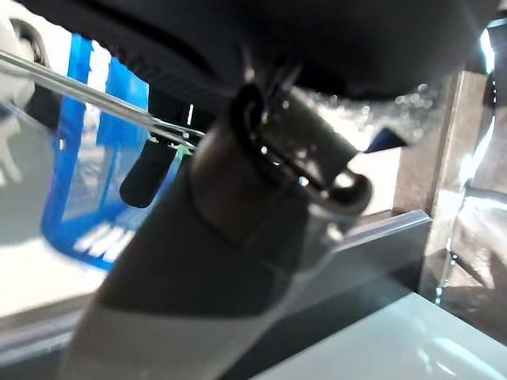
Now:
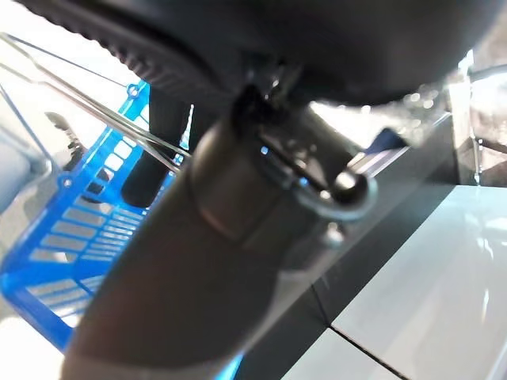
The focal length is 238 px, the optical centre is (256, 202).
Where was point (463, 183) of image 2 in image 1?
[420, 292]
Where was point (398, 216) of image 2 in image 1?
[332, 308]
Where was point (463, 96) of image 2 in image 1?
[452, 205]
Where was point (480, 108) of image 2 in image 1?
[465, 224]
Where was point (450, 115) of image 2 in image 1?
[429, 221]
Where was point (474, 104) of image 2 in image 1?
[460, 218]
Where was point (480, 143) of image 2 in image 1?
[454, 258]
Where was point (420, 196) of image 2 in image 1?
[366, 293]
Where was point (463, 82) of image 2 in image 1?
[457, 193]
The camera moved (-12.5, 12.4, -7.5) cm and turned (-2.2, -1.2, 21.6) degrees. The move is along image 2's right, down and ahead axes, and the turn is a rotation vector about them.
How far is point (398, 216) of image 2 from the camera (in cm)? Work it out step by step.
Match in image 1: (332, 308)
Lens distortion: small
Without the rotation = (332, 308) rotated by (2.2, 1.2, -21.6) degrees = (368, 262)
Disparity in y = 262 − 216 = 46 px
Pixels from centre = 262 − 202 = 60 px
Depth = (focal length × move down − pixels from centre × move ahead) / disparity = (238 × 12.4 − 60 × (-7.5)) / 46 = (2951.2 − (-450)) / 46 = 3401.2 / 46 = 73.9 cm
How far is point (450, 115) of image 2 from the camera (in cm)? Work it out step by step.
Match in image 1: (429, 221)
Lens distortion: small
Without the rotation = (429, 221) rotated by (2.2, 1.2, -21.6) degrees = (430, 145)
Disparity in y = 145 − 115 = 30 px
Pixels from centre = 145 − 202 = -57 px
Depth = (focal length × move down − pixels from centre × move ahead) / disparity = (238 × 12.4 − (-57) × (-7.5)) / 30 = (2951.2 − 427.5) / 30 = 2523.7 / 30 = 84.1 cm
